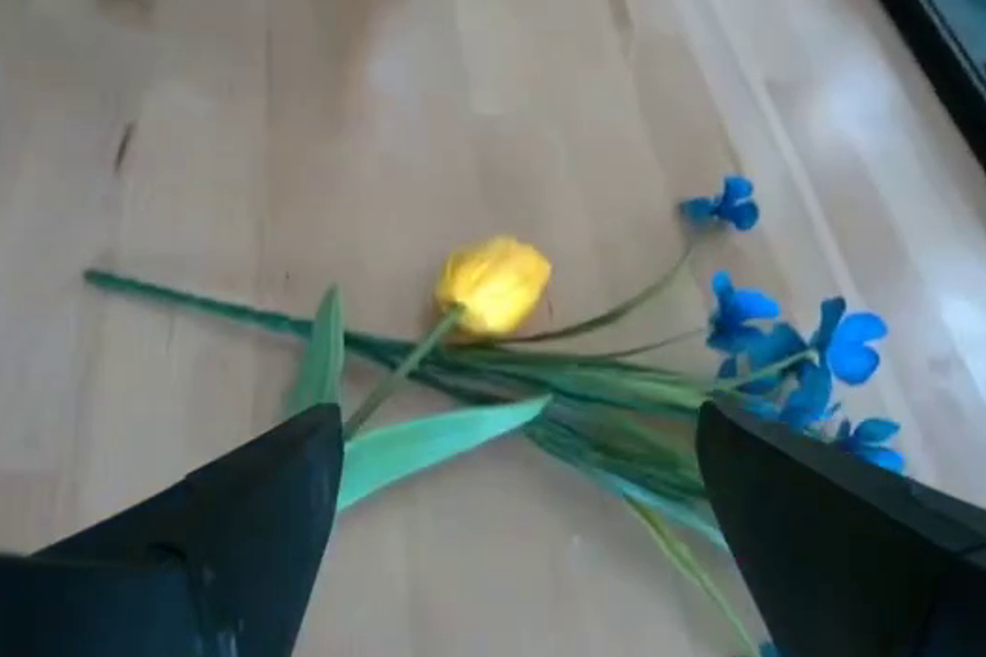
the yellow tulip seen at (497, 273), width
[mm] Best guess: 34mm.
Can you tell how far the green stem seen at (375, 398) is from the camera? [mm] It's roughly 191mm from the lens.
